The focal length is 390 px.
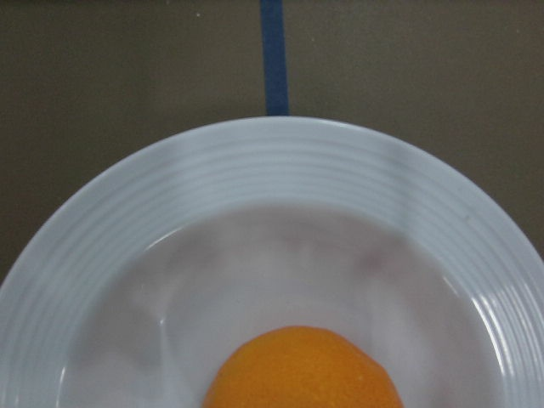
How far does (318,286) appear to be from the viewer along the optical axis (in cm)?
16.3

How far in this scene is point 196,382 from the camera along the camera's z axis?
6.41 inches

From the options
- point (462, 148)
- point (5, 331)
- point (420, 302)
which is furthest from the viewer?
point (462, 148)

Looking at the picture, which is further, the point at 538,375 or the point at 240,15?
the point at 240,15

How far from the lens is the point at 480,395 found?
15.1 centimetres

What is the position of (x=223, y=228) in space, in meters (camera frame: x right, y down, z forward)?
(-0.018, 0.009, 0.150)

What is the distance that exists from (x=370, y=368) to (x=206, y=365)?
6.6 cm

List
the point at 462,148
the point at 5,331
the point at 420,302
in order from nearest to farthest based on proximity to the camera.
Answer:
1. the point at 5,331
2. the point at 420,302
3. the point at 462,148

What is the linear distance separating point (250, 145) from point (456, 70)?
0.351 ft

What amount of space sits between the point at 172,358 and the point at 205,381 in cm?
1.7

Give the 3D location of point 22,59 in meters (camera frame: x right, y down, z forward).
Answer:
(-0.111, -0.065, 0.175)

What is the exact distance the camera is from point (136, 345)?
0.156 meters

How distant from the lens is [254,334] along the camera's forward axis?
0.540 ft

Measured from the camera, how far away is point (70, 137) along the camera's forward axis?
17.5 centimetres

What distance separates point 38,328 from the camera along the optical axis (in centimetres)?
14.1

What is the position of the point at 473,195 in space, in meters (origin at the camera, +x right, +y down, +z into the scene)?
(0.072, -0.004, 0.142)

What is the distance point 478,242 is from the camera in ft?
0.474

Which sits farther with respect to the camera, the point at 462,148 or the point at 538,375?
the point at 462,148

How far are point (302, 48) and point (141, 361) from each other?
150mm

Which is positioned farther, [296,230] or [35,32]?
[35,32]

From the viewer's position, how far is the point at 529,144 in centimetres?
18.0

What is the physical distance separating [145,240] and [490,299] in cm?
12.9

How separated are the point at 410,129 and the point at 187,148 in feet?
0.332
